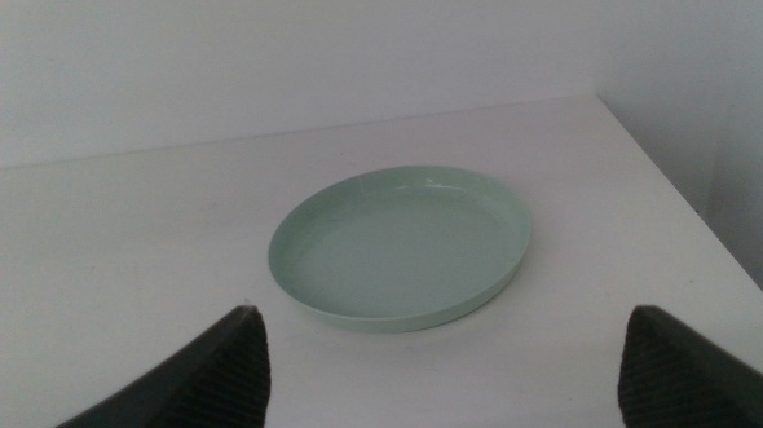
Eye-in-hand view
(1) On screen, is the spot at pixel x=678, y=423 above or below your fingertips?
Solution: below
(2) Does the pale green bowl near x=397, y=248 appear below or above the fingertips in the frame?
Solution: above
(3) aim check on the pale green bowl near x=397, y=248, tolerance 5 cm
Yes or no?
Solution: no
